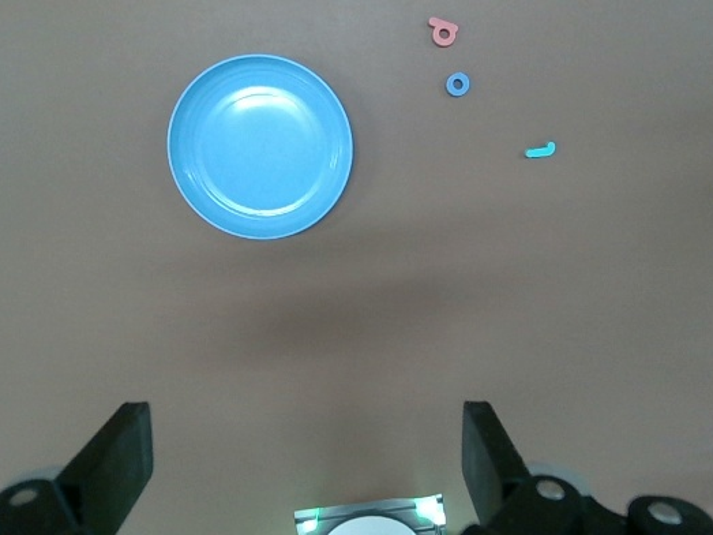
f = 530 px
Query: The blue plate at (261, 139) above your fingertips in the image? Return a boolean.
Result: True
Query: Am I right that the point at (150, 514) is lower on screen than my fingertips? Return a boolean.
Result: True
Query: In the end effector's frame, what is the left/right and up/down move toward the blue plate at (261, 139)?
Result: Left 8.0 cm / up 10.6 cm
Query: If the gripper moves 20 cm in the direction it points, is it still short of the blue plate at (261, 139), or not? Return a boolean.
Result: True
